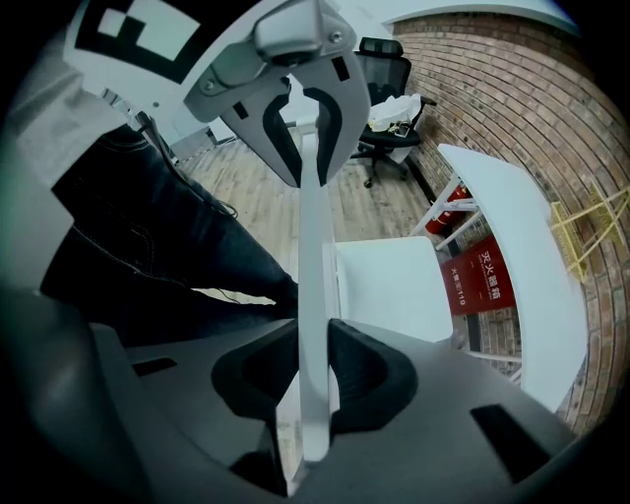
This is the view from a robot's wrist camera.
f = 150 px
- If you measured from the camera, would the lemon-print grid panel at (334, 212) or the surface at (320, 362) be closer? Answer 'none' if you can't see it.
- none
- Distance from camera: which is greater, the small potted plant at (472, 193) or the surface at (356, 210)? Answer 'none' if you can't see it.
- none
